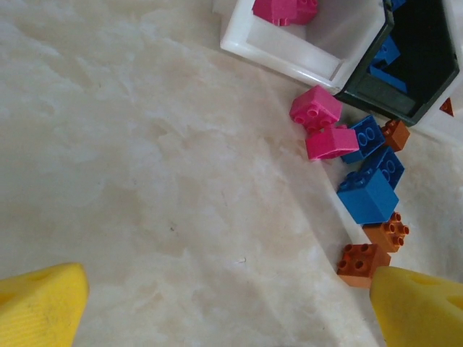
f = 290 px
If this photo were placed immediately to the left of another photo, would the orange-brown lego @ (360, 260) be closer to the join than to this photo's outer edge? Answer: yes
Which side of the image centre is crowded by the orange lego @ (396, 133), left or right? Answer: right
